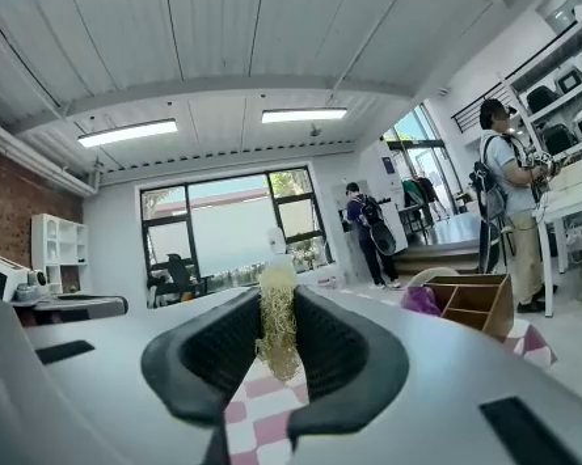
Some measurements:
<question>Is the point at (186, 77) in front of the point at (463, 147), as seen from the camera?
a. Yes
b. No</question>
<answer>a.</answer>
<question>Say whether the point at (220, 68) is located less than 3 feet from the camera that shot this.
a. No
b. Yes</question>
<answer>a.</answer>
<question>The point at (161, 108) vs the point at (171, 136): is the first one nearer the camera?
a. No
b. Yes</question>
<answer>b.</answer>
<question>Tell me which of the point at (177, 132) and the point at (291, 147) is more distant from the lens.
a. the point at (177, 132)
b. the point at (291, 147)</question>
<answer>b.</answer>
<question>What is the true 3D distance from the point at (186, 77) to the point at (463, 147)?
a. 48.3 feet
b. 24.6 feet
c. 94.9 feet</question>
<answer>b.</answer>
